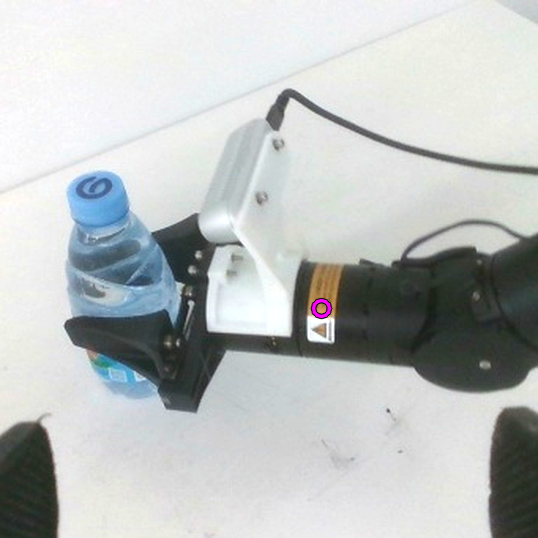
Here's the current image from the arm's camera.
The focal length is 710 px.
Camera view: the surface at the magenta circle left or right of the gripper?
right
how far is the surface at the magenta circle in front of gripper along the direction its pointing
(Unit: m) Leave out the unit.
0.245
